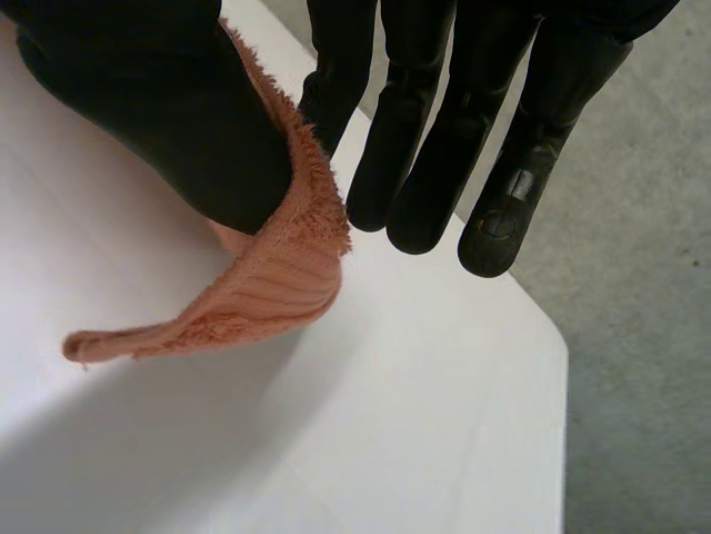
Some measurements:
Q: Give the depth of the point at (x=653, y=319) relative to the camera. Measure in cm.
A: 65.7
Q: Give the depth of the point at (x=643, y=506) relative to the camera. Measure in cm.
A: 78.3
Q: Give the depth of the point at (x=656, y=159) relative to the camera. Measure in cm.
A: 58.3
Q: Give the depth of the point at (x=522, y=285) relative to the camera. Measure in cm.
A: 72.4
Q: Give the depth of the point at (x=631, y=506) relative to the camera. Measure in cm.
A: 79.3
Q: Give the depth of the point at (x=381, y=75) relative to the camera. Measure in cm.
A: 70.1
